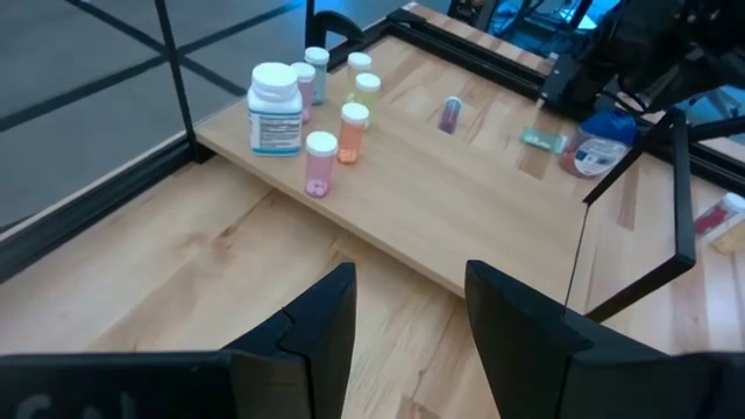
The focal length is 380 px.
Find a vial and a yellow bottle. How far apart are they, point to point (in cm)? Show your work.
Vial: at (355, 114), depth ≈ 35.5 cm
Yellow bottle: at (368, 80), depth ≈ 39.9 cm
Difference across the image ≈ 4.9 cm
Depth difference = 39.9 − 35.5 = 4.4 cm
Total distance = √(difference across the image² + depth difference²) = √(4.9² + 4.4²) = 6.6 cm
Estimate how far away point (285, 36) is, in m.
2.321
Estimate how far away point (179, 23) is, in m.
2.183
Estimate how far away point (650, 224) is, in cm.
50.8
